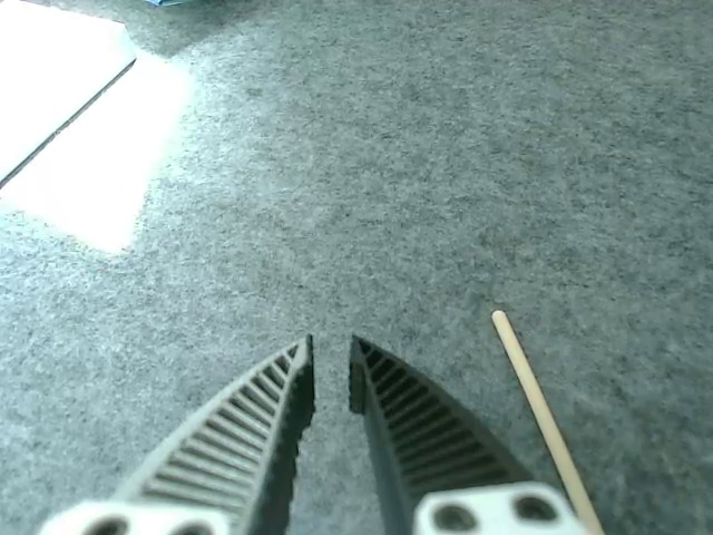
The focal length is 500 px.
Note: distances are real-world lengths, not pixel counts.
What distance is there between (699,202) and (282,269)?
19.8 centimetres

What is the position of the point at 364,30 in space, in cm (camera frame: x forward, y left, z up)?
(33.2, -0.7, 15.7)

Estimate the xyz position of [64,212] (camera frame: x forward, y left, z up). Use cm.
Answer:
(25.1, 14.4, 2.8)

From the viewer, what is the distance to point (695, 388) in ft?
0.612

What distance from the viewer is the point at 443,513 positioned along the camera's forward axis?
0.077m

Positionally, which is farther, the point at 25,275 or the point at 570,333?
the point at 25,275

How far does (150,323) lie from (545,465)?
163 millimetres

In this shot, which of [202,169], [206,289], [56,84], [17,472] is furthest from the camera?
[56,84]

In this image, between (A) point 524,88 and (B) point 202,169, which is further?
(A) point 524,88

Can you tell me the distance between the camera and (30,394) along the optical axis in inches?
7.77

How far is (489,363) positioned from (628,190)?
0.119 metres

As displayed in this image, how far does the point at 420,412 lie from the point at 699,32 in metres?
0.341

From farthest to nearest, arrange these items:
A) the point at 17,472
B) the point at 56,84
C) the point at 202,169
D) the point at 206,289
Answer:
the point at 56,84 > the point at 202,169 > the point at 206,289 > the point at 17,472

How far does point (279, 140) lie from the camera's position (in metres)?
0.275

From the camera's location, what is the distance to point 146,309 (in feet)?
0.714

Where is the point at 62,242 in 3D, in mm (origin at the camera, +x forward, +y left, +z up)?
(240, 139, 13)

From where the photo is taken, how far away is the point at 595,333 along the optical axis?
0.201 meters

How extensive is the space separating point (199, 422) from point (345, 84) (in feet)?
0.812

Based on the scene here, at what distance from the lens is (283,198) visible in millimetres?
251

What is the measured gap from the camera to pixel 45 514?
0.172 m

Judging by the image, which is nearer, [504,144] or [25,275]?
[25,275]

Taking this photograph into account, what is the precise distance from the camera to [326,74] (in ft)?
1.007
